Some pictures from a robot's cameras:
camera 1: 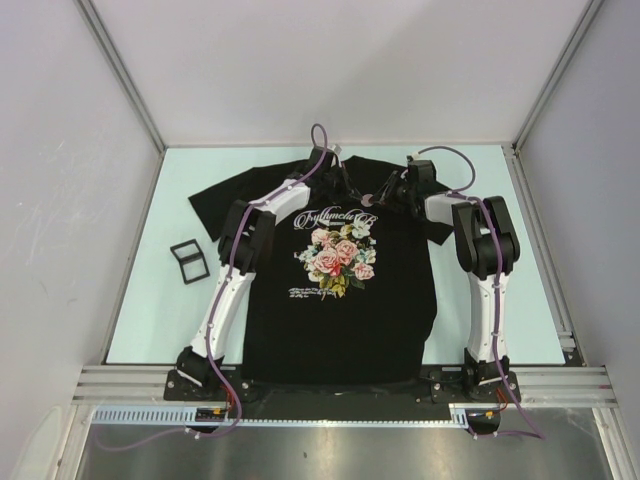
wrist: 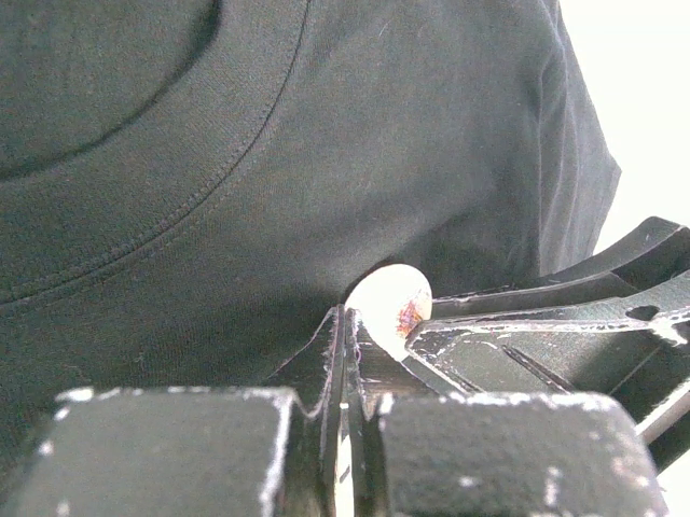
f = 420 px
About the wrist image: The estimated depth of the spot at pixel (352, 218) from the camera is 138 mm.
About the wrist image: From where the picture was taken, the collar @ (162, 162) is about 95 mm away.
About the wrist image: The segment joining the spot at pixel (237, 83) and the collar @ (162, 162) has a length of 27 mm.
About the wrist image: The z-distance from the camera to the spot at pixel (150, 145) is 92 mm.
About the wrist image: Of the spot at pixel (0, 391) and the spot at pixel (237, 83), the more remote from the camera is the spot at pixel (237, 83).
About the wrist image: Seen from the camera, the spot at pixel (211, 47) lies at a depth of 96 mm.
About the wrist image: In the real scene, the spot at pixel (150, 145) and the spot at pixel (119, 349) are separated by 46 mm, point to point.
